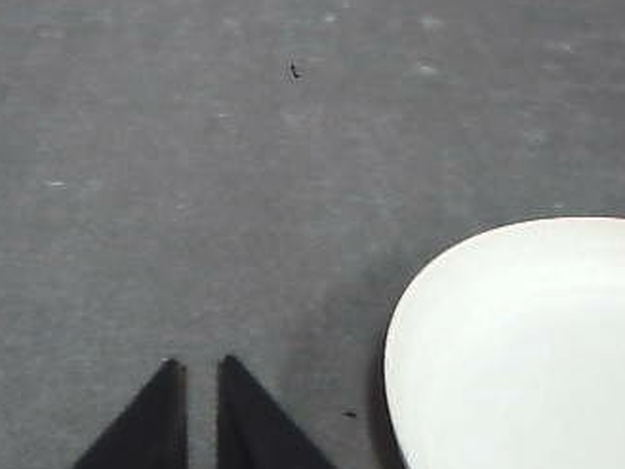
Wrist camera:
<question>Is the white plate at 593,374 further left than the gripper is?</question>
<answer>nope</answer>
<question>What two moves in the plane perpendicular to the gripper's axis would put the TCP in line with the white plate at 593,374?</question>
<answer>right by 5.2 inches, down by 3.7 inches</answer>
